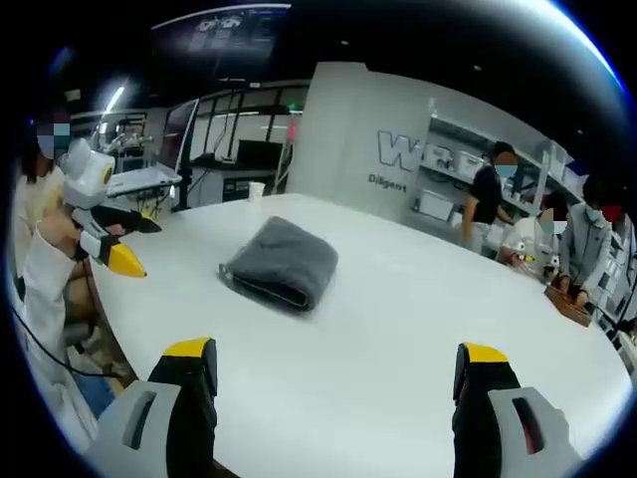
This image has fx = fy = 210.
Looking at this photo, would you say the surface at (x=289, y=138) is nearer to the camera than the surface at (x=398, y=398)?
1) No
2) Yes
Answer: 1) No
Camera distance of the surface at (x=266, y=184)?
1) 63.1 in
2) 183.4 in
3) 312.7 in
4) 107.5 in
Answer: 4) 107.5 in
Let me know the depth of the surface at (x=331, y=366).
1) 9.4 in
2) 4.5 in
Answer: 1) 9.4 in
depth from camera for the surface at (x=327, y=236)
1) 26.8 in
2) 46.0 in
3) 15.6 in
Answer: 1) 26.8 in
So how far away from us is the surface at (x=402, y=258) in this picture?
1) 14.7 in
2) 25.6 in
Answer: 2) 25.6 in
What's the z-distance of the surface at (x=391, y=366) from the camera?
1) 39.0 in
2) 19.7 in
3) 9.9 in
4) 5.0 in
Answer: 3) 9.9 in
If you measured straight from the surface at (x=402, y=258) to the surface at (x=327, y=236) with a ruler, what would you get?
1) 28.4 in
2) 16.8 in
3) 5.9 in
4) 10.0 in
Answer: 4) 10.0 in
